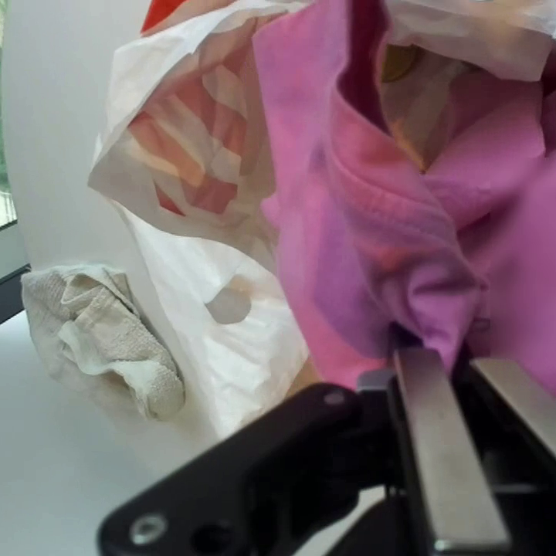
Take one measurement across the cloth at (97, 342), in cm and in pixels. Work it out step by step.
Real size ≈ 19.9 cm
Edges: (55, 267), (133, 407)
Size in pixels = √((133 - 55)² + (407 - 267)²) = 160 px
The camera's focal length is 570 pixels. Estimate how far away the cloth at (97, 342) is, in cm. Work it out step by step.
Distance from the camera = focal length · real size / size in pixels = 570 · 19.9 / 160 = 70.9 cm
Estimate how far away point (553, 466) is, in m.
0.094
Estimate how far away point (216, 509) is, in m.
0.085
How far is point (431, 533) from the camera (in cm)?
7.3
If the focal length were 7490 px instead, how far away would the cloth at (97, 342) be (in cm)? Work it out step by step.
Distance from the camera = focal length · real size / size in pixels = 7490 · 19.9 / 160 = 931.6 cm
